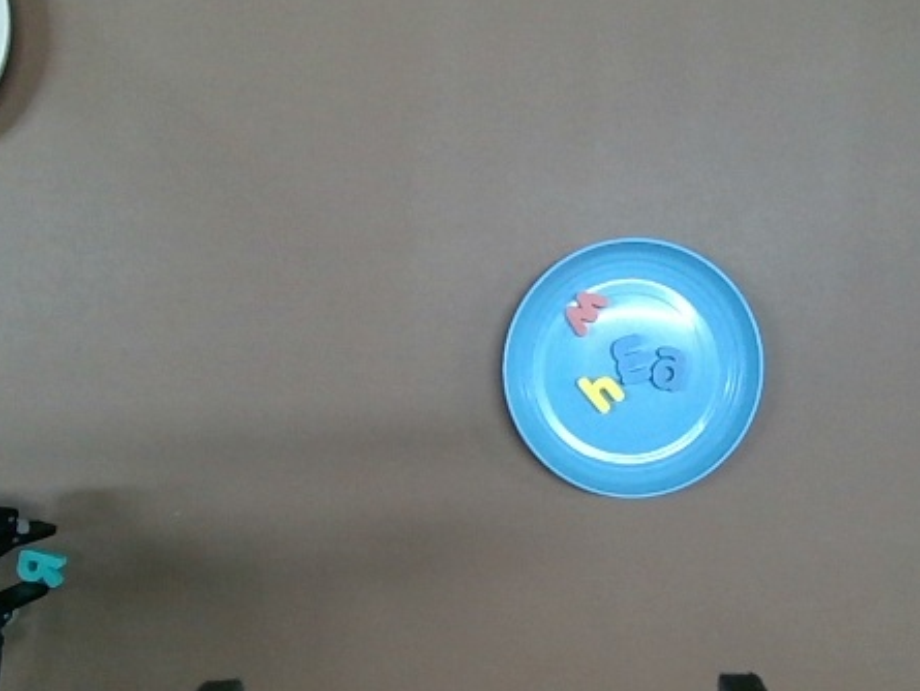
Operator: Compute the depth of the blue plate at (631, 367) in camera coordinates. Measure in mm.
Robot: About 626 mm.
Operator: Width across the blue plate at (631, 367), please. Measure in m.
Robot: About 0.196 m.
